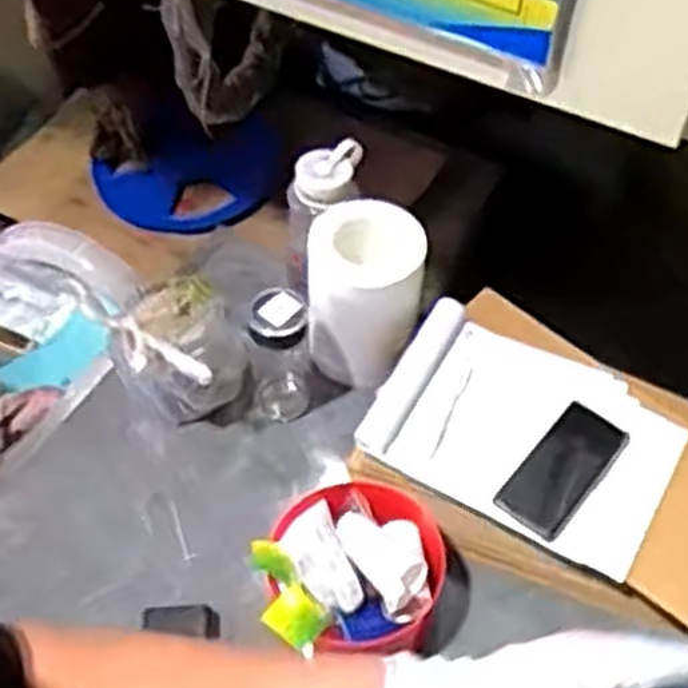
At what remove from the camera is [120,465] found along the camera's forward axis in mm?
1185

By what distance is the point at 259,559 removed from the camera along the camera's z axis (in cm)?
98.3

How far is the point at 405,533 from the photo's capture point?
0.997 metres

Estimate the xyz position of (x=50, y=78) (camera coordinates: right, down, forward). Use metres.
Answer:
(-0.582, -0.530, 2.067)

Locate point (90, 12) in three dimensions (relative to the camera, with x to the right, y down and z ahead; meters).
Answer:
(-0.472, -0.622, 1.941)

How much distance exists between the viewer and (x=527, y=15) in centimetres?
89.6

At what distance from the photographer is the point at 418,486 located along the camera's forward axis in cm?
104.2

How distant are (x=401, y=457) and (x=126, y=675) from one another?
24.97 inches

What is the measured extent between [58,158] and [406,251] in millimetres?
954

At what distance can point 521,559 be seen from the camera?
1.004m

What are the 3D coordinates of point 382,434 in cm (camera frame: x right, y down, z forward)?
(4.2, 9.6, 105.5)

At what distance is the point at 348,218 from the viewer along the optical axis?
3.713 ft

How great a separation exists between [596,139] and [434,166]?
0.328m

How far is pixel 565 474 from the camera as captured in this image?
4.243 feet

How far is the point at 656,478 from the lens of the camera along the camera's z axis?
3.351 ft

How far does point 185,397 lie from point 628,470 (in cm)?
49.5

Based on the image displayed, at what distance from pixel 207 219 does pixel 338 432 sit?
0.653 meters

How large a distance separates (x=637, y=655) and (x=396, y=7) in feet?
2.281
